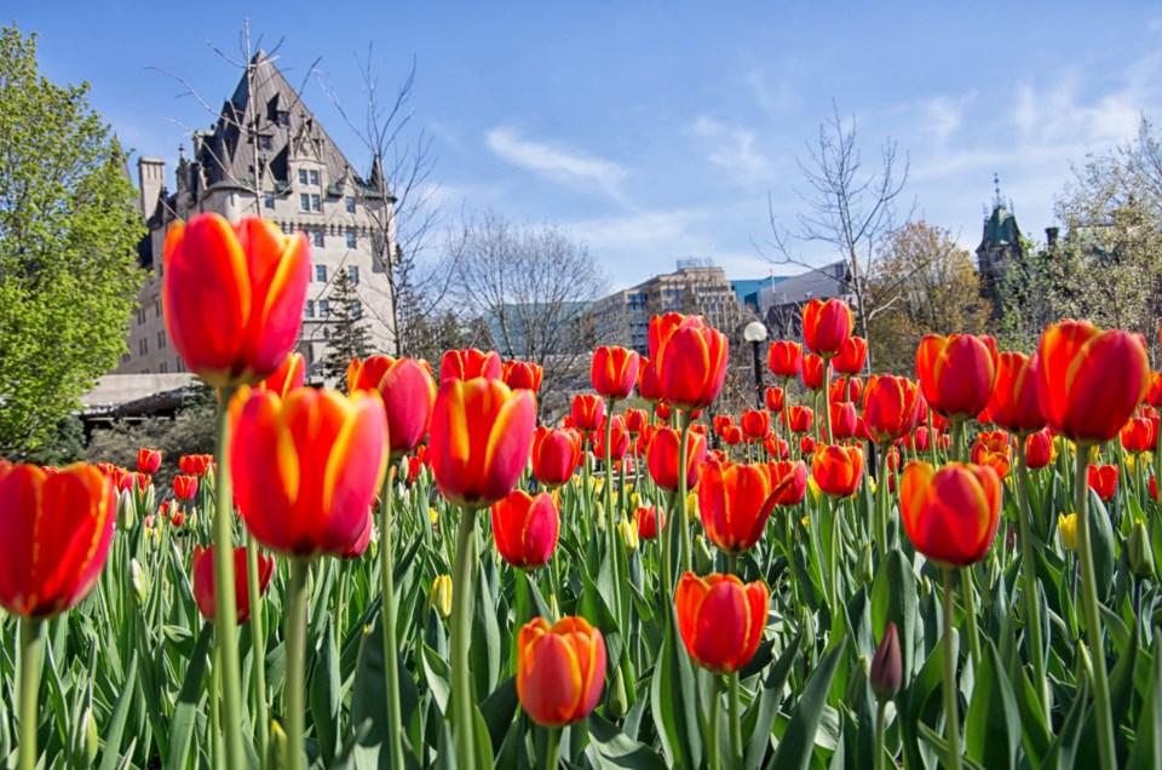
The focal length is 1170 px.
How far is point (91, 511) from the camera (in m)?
1.281
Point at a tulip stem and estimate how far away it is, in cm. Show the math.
Pixel: (1031, 578)
Opposite edges: (1019, 435), (1046, 720)
Size in pixels = sqrt((1046 - 1019)^2 + (720 - 435)^2) = 286 px
True size ≈ 34.0 cm
Depth = focal length * true size / size in pixels = 1170 * 34.0 / 286 = 139.1 cm
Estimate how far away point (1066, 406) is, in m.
1.349
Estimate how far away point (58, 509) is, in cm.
128.0
